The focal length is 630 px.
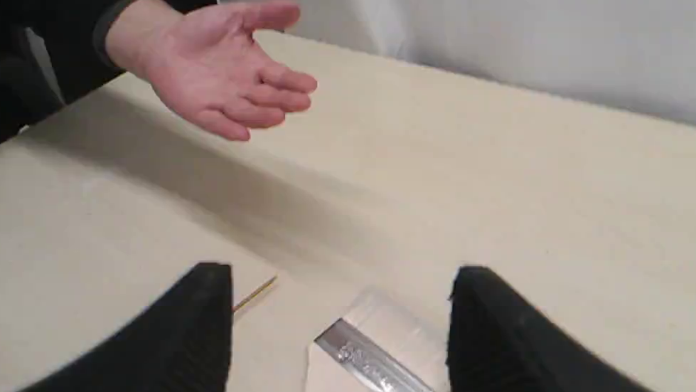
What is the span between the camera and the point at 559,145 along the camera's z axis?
25.34 inches

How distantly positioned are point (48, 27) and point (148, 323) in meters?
0.560

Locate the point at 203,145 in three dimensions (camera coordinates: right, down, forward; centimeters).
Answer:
(-16.9, -6.0, 73.8)

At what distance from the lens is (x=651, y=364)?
434mm

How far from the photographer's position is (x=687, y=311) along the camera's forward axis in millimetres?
464

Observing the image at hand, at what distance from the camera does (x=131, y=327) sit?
90 millimetres

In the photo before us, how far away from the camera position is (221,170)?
0.690 m

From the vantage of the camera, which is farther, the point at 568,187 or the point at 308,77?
the point at 568,187

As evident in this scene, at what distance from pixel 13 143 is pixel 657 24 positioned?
2.459 ft

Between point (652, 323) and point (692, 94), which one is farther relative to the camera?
point (692, 94)

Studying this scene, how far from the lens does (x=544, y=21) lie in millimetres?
669

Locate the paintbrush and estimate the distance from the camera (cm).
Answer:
(373, 363), 46.4 cm

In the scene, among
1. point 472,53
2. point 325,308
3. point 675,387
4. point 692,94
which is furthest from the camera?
point 472,53

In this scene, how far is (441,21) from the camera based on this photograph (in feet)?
2.482

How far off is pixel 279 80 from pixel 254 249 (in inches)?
6.62

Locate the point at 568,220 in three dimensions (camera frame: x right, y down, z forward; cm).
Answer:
(18.8, 2.1, 55.5)

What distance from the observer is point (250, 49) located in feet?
1.649

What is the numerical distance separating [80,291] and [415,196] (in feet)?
1.043
